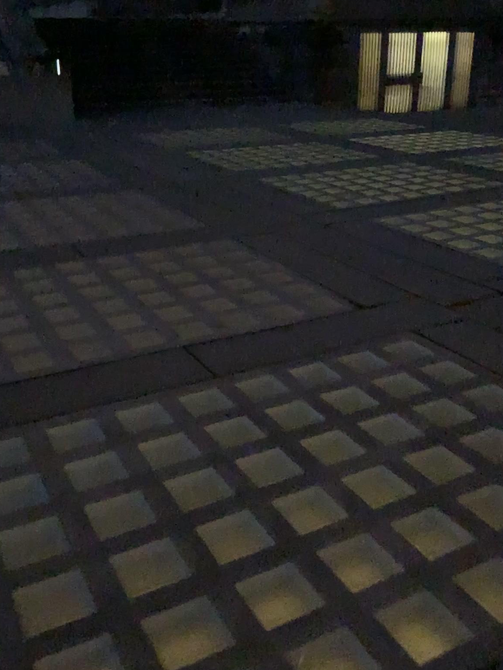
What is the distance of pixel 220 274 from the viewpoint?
4.35m

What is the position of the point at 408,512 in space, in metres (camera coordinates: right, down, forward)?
(0.50, 0.56, 2.20)

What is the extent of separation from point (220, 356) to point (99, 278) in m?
1.37

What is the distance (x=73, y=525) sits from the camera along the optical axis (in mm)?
2137

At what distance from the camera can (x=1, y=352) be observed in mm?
3306

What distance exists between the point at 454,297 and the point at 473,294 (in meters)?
0.14

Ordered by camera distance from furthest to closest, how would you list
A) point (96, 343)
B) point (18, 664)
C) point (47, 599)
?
point (96, 343) > point (47, 599) > point (18, 664)

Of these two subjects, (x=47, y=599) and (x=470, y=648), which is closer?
(x=470, y=648)

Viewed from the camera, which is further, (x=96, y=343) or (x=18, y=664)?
(x=96, y=343)

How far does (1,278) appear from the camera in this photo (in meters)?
4.28

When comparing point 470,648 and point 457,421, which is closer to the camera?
point 470,648

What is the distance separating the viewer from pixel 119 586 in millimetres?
1906

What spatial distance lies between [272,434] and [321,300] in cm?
144

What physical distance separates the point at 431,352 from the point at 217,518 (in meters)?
1.55

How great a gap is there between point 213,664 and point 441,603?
0.63 m

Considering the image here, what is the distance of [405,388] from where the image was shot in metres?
2.97

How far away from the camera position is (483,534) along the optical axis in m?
2.09

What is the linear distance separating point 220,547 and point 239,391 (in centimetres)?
98

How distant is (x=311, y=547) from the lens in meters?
2.05

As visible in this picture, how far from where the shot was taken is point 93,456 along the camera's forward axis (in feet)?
8.19

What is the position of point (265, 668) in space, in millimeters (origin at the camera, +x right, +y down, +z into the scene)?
(34, 794, 1654)

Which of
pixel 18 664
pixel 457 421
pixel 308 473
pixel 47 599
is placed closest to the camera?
pixel 18 664

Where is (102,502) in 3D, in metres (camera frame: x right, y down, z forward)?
(-0.48, 0.54, 2.25)
